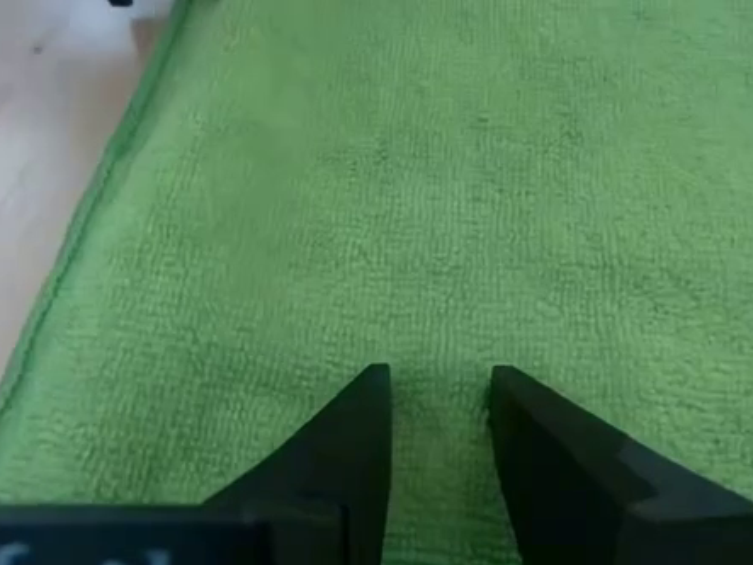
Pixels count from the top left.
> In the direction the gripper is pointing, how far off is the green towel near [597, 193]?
4 cm
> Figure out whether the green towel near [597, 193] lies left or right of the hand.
right
